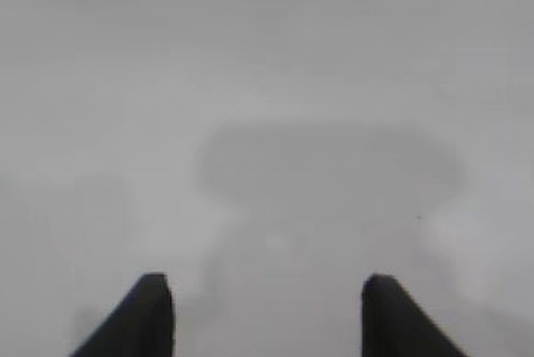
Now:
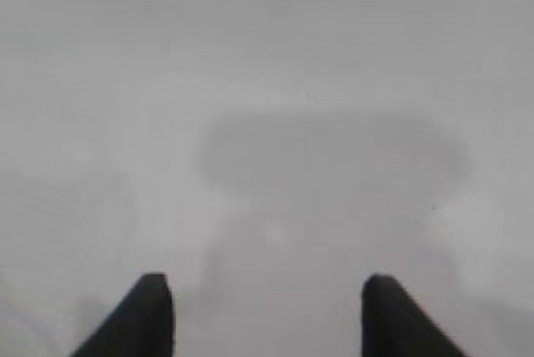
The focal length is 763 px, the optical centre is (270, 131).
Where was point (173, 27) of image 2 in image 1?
[170, 38]
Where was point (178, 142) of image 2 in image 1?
[175, 152]
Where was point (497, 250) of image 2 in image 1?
[492, 257]
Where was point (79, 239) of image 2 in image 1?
[77, 249]
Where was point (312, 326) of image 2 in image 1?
[309, 334]
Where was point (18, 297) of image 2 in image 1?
[16, 307]
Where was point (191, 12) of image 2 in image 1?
[188, 23]
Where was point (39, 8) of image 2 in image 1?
[37, 19]
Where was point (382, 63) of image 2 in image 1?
[377, 72]
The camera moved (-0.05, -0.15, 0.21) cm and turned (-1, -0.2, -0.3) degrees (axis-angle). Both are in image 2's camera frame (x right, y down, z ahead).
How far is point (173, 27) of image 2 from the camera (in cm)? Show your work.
Match in image 1: (170, 38)
Lens distortion: small
Without the rotation = (170, 38) rotated by (1, 0.2, 0.3) degrees = (173, 24)
Parallax in y = 24 - 27 = -3 px, too small to triangulate
Depth: about 27.4 cm
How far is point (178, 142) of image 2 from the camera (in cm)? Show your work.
Match in image 1: (175, 152)
Lens distortion: small
Without the rotation = (175, 152) rotated by (1, 0.2, 0.3) degrees = (178, 138)
Parallax in y = 138 - 142 = -4 px, too small to triangulate
Depth: about 26.7 cm
